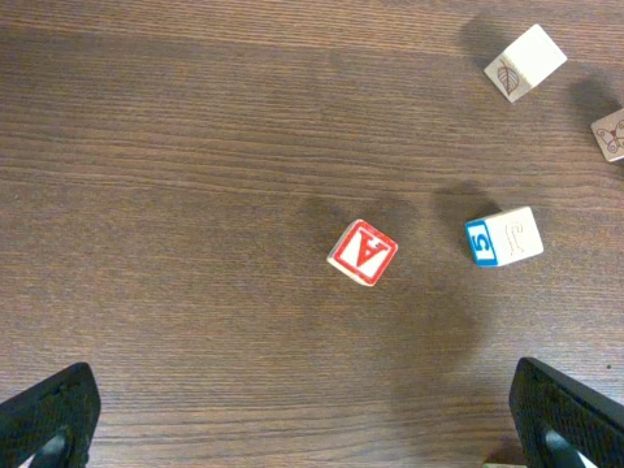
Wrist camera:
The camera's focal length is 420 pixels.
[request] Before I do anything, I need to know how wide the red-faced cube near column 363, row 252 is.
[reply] Maybe 3.1 cm.
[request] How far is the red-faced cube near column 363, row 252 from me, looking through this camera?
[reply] About 25.0 cm from the camera.
